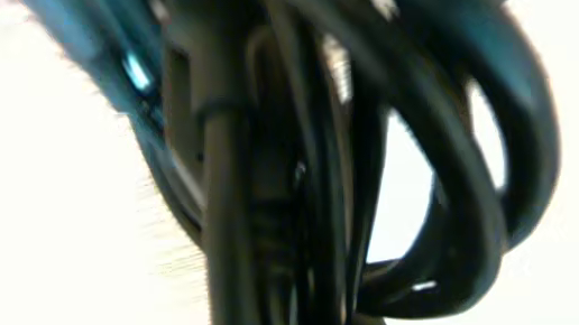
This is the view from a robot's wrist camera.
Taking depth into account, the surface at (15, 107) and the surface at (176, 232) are 8.0 cm apart.
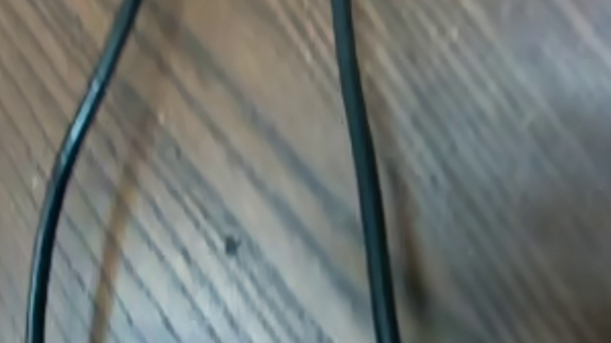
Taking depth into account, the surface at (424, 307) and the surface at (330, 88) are 5.0 cm apart.
